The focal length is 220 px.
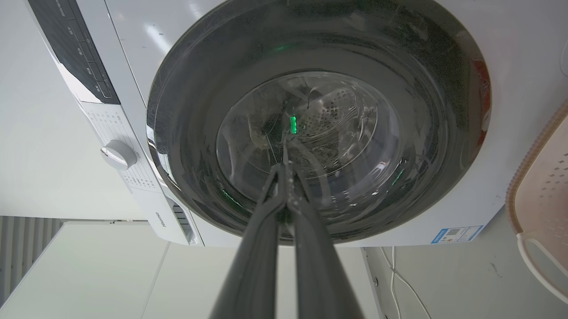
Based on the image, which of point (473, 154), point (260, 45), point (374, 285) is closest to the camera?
point (260, 45)

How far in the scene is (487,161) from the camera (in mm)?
405

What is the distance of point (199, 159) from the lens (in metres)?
0.346

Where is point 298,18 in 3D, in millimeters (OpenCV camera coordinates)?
(16, -135, 211)

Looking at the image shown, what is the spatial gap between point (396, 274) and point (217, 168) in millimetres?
1098

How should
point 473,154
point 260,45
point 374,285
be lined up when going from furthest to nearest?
point 374,285
point 473,154
point 260,45

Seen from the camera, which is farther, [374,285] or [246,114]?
[374,285]

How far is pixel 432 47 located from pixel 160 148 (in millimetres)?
375

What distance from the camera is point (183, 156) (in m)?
0.334

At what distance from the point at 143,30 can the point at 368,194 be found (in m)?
0.446

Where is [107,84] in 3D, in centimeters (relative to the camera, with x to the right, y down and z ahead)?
(-27.1, -11.3, 33.1)

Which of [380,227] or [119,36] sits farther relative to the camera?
[380,227]

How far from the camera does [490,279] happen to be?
1.759 ft

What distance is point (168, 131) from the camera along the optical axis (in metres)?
0.303

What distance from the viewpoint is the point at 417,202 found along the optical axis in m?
0.398

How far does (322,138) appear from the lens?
0.415 meters

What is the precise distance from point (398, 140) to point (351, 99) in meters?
0.100

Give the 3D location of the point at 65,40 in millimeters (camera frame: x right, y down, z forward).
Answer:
(-311, -167, 297)

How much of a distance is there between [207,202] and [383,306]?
1311 millimetres

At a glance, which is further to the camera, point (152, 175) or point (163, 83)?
point (152, 175)

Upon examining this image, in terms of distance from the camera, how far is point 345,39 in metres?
0.229

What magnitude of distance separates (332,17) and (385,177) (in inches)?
11.48

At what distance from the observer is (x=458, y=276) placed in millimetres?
652
